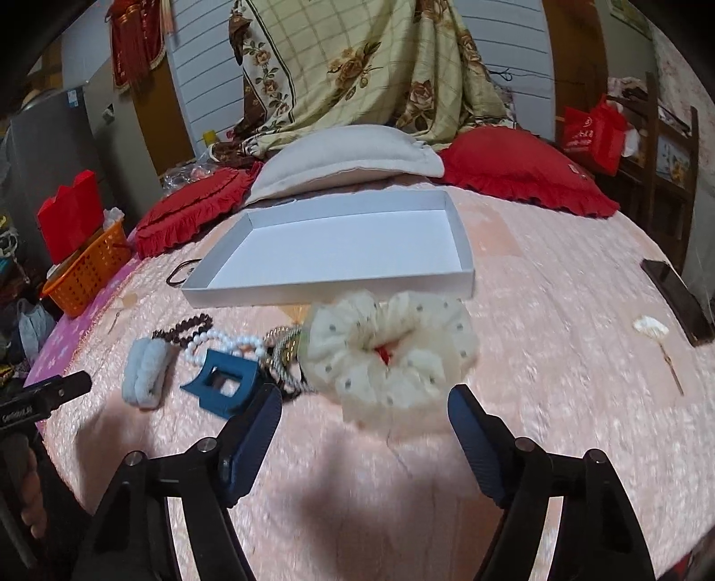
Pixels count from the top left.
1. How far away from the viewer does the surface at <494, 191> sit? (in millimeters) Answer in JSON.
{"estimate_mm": 405}
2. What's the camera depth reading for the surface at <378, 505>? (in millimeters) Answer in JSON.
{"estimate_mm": 136}
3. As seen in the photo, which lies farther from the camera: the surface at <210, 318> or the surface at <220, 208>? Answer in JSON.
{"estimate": "surface at <220, 208>"}
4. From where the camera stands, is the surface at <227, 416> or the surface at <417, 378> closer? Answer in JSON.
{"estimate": "surface at <417, 378>"}
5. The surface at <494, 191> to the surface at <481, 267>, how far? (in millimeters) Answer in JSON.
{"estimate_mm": 237}
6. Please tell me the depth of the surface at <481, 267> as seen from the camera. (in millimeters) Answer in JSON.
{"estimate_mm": 274}
